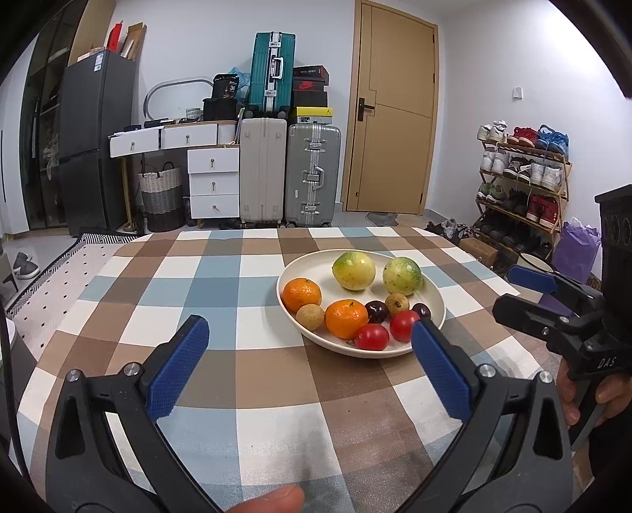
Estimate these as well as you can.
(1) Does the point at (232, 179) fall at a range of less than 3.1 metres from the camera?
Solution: yes
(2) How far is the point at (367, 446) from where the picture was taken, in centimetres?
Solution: 14.4 centimetres
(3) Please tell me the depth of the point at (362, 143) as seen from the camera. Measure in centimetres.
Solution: 226.1 centimetres
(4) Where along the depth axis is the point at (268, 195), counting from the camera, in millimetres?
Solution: 1657 millimetres
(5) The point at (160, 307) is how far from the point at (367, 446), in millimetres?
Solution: 293 millimetres
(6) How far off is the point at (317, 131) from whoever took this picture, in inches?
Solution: 59.0 inches
